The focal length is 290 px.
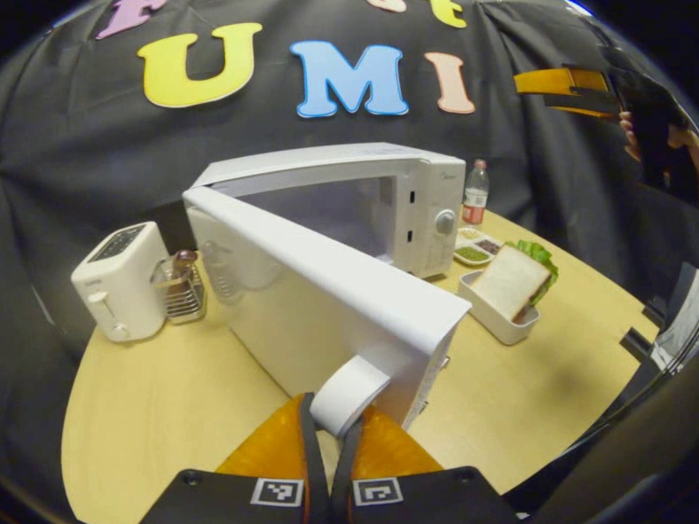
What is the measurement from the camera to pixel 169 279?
0.44 meters

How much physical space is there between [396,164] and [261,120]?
46.0 centimetres

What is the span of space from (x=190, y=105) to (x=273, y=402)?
0.77 m

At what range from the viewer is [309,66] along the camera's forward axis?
2.035 ft

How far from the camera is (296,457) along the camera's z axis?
0.08 metres

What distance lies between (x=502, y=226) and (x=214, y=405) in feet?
2.97

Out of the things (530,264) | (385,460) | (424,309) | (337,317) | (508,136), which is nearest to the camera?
(385,460)

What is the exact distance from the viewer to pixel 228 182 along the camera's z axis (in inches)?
13.62

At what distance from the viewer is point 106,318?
0.35 meters

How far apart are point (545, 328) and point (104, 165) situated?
109.2 cm

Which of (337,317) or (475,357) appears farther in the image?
(475,357)

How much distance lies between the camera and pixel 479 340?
0.42 metres

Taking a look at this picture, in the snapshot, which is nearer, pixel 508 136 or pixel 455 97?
pixel 455 97

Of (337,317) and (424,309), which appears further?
(337,317)

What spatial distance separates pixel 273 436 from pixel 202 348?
15.51 inches

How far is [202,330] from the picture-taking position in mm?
450

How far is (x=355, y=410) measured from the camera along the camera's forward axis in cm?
10.7

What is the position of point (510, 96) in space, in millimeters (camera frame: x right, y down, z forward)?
(669, -774, 820)

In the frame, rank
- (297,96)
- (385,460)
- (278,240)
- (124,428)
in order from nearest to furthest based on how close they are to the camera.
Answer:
(385,460) → (278,240) → (124,428) → (297,96)

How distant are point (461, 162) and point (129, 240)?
0.62m

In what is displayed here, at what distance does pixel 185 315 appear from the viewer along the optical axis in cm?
46.1

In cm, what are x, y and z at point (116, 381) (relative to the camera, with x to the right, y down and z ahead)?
(-38.7, 22.3, 31.2)

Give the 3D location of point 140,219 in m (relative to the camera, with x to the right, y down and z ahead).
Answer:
(-0.556, -0.142, 0.605)
